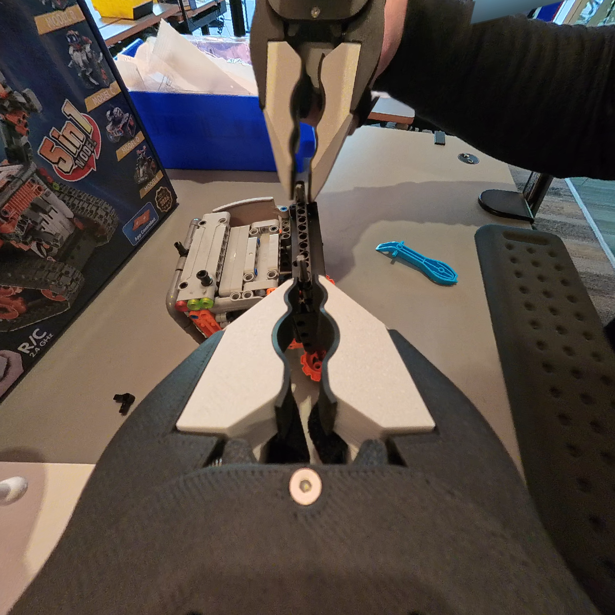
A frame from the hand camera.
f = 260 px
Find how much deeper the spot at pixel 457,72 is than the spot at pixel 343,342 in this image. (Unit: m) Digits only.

0.155

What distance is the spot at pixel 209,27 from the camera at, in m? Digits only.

2.786

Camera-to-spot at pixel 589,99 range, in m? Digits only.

0.245

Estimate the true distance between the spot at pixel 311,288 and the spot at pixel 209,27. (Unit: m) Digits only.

4.144

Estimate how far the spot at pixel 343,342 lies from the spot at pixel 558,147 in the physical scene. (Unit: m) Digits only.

0.368

